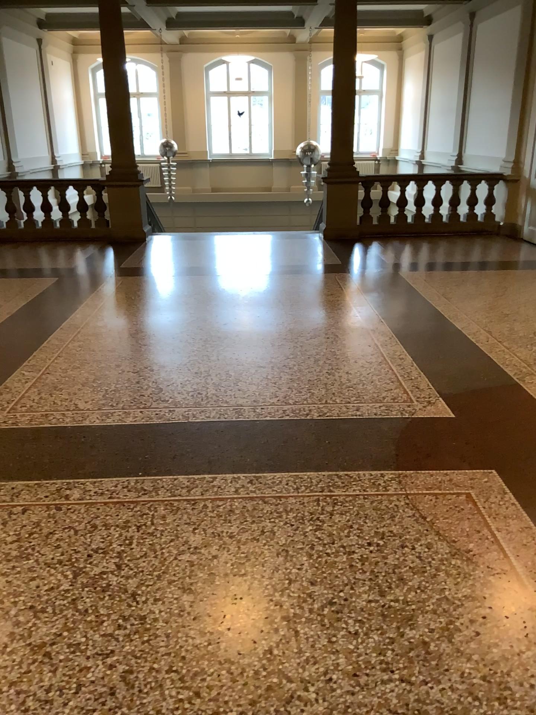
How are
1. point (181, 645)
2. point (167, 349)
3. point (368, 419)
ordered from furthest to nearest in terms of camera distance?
point (167, 349), point (368, 419), point (181, 645)

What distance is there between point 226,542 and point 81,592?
559 millimetres

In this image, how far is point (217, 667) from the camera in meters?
1.77

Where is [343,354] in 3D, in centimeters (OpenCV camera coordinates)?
(55, 4, 428)

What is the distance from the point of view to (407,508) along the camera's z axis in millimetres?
2516

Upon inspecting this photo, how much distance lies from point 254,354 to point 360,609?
2.50m

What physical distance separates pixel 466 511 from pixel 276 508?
0.80 metres

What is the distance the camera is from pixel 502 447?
2986 millimetres

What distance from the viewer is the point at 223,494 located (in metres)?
2.63

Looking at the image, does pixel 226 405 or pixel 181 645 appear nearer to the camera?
pixel 181 645

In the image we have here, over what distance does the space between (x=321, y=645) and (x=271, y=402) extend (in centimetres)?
181

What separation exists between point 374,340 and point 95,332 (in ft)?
7.31

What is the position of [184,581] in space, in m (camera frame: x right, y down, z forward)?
(-0.29, 0.82, 2.12)

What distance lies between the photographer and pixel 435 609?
198 centimetres

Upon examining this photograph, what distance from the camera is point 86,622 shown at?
194cm

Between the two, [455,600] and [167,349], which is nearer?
[455,600]

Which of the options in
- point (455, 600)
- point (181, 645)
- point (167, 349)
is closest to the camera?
point (181, 645)

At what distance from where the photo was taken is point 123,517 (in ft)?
8.13

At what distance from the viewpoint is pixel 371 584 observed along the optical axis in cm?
209

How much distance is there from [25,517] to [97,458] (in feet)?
1.66

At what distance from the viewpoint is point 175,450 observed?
9.86 feet

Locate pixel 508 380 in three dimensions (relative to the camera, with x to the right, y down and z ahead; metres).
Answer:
(1.55, 0.19, 3.81)
